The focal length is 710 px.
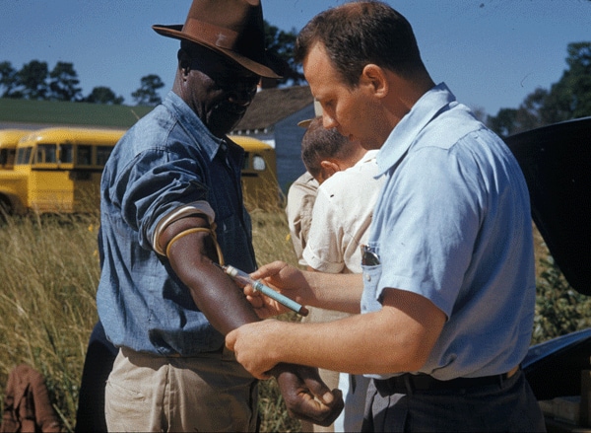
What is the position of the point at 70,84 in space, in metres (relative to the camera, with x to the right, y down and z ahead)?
(-14.35, -8.42, 45.59)

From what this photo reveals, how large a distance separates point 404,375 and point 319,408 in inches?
10.8

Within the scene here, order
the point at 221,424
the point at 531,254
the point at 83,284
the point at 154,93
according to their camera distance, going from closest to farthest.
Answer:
the point at 531,254
the point at 221,424
the point at 83,284
the point at 154,93

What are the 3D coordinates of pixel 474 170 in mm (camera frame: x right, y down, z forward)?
(401, -104, 1604)

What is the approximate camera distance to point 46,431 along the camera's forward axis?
438cm

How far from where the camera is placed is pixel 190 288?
2.14 m

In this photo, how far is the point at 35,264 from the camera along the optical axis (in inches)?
241

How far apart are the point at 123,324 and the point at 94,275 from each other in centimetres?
362

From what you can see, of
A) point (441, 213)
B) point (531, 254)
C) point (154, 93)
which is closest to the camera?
point (441, 213)

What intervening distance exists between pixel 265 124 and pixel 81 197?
2499 cm

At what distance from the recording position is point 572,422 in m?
2.66

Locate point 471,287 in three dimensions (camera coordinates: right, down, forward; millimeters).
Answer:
(419, 169, 1703)

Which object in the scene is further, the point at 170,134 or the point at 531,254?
the point at 170,134

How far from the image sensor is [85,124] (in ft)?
120

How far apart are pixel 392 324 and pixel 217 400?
1284 mm

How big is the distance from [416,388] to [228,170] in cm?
120

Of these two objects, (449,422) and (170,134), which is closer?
(449,422)

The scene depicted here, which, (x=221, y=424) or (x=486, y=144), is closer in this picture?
(x=486, y=144)

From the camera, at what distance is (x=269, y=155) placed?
20.6 meters

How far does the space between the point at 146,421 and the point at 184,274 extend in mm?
784

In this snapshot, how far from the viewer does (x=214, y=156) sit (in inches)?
104

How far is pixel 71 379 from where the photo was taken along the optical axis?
4816 mm

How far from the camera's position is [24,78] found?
43688 mm
